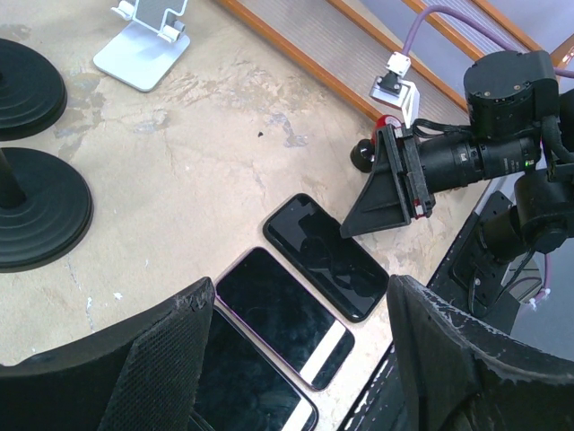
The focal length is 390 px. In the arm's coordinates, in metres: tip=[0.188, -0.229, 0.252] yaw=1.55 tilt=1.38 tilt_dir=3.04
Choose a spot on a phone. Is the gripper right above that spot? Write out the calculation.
Phone: pixel (329, 258)
Going straight down, the gripper lands at: (212, 373)
Error right in the picture ≈ 0.109 m
Error up in the picture ≈ 0.128 m
Picture right, in the arm's axes = (cos(yaw), sin(yaw)) = (cos(1.55), sin(1.55)) = (0.021, 1.000)
Picture up, in the arm's axes = (-sin(yaw), cos(yaw)) = (-1.000, 0.021)
Move = error right × picture right + error up × picture up = 0.109 × (0.021, 1.000) + 0.128 × (-1.000, 0.021) = (-0.126, 0.112) m
New position = tip + move = (0.188, -0.229) + (-0.126, 0.112) = (0.062, -0.117) m
Length of the move = √((-0.126)² + 0.112²) = 0.169 m
Lined up (within 0.02 m)? 0.169 ≥ 0.02, so no
